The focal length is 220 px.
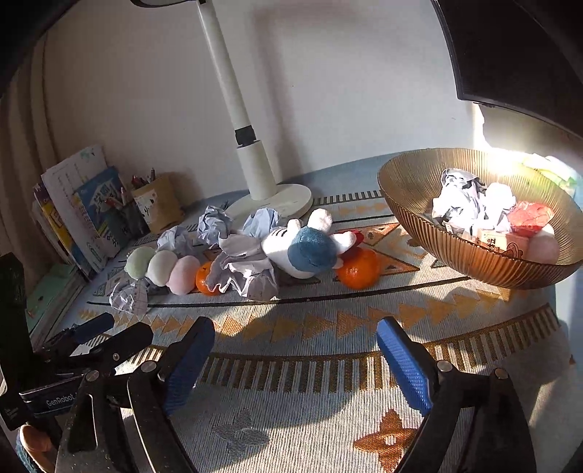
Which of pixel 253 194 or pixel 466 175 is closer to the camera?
pixel 466 175

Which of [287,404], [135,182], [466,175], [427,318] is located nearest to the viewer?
[287,404]

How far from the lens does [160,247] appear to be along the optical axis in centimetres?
29.1

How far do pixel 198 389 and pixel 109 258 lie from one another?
510 millimetres

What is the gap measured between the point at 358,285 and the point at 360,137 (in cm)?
31.6

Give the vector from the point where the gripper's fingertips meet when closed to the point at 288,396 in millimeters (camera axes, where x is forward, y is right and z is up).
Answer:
(8, -5, -62)

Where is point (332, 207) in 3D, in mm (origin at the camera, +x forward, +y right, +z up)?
(335, 60, 76)

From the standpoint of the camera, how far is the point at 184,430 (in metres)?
0.12

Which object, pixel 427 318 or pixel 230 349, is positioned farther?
pixel 230 349

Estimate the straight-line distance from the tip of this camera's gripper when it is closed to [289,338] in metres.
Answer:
0.06

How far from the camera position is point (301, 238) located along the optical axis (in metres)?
0.17

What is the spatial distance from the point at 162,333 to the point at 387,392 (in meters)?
0.23

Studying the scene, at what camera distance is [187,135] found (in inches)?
15.43

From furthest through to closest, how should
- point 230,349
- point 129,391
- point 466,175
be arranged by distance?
point 466,175 > point 230,349 > point 129,391

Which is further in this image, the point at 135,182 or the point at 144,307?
the point at 135,182

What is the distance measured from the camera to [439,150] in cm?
25.8

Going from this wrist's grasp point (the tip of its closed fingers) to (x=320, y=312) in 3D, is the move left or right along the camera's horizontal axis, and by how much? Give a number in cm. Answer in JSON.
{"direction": "right", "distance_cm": 2.2}

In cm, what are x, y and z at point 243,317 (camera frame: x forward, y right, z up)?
(20.7, -4.8, -5.8)

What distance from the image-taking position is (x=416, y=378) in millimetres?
66

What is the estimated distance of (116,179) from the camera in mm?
441

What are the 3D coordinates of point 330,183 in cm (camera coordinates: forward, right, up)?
(39.7, 6.8, 13.7)

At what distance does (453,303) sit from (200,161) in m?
0.50

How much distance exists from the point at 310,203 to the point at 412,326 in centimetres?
24.0

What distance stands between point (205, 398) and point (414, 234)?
0.718ft

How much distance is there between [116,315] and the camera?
10.08 inches

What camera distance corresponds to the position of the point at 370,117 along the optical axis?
0.34 m

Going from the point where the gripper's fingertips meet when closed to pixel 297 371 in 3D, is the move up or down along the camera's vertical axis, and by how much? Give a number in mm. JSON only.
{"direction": "down", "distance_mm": 48}
